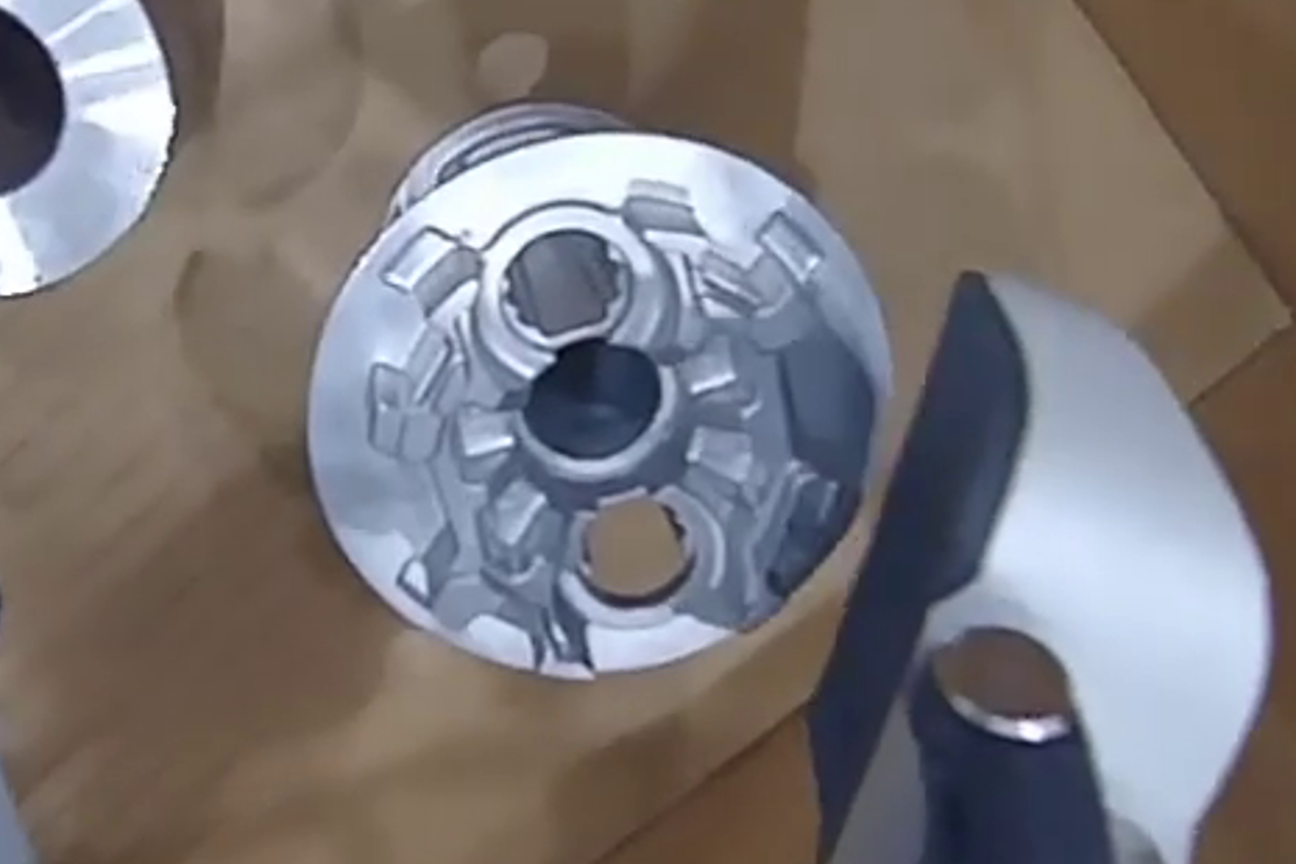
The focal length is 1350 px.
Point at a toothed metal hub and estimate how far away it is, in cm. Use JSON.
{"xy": [603, 372], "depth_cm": 13.3}
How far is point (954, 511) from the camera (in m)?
0.094
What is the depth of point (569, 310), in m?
0.130
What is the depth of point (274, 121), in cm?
17.8
